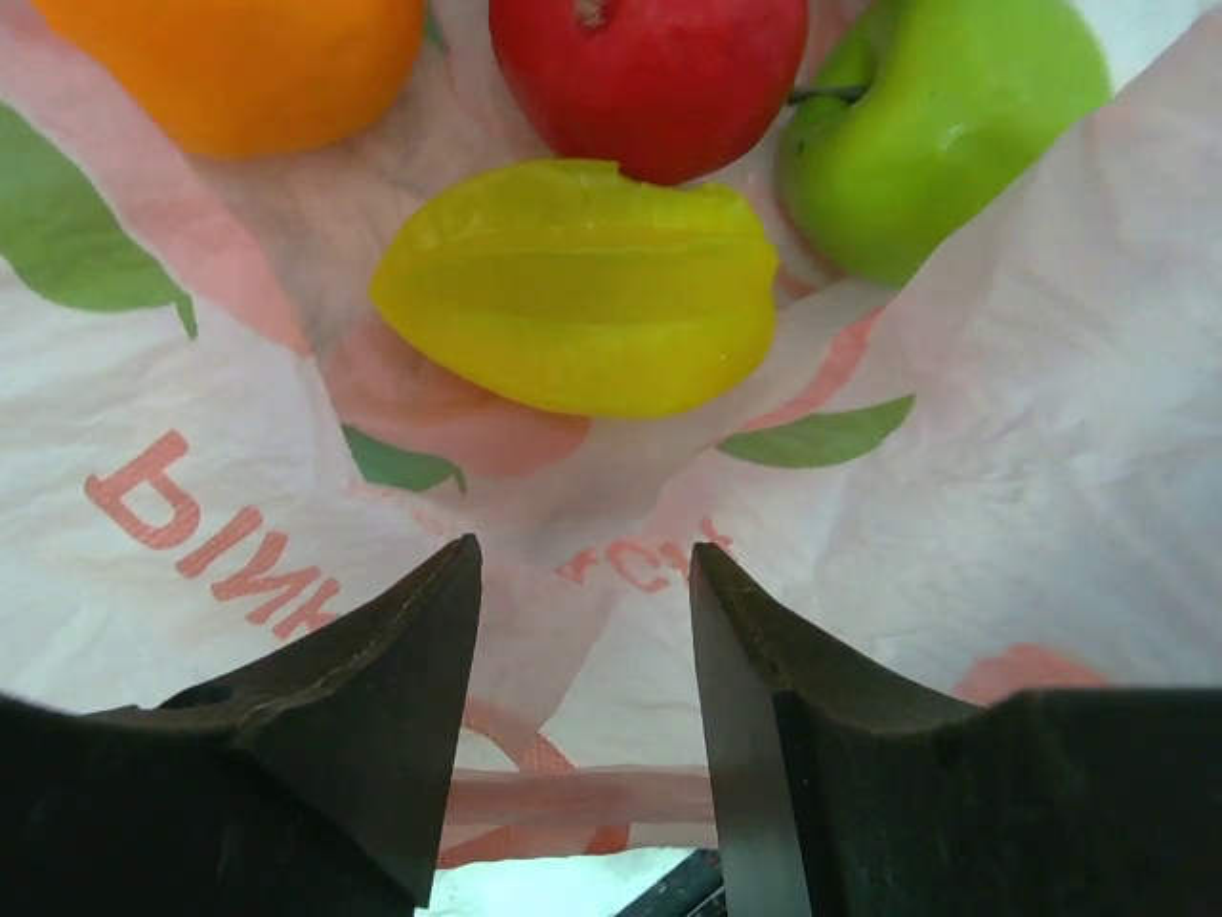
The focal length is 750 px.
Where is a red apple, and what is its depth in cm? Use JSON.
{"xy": [650, 77], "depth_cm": 15.1}
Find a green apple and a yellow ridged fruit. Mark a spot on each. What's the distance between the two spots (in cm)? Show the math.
Green apple: at (936, 115), depth ≈ 17.0 cm
Yellow ridged fruit: at (583, 287), depth ≈ 17.0 cm
Gap across the image ≈ 9.0 cm
Depth gap = 17.0 - 17.0 = 0.0 cm
Distance = √(gap across the image² + depth gap²) = √(9.0² + 0.0²) = 9.0 cm
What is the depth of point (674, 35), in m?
0.147
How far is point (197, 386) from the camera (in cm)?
17.9
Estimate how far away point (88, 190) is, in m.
0.169
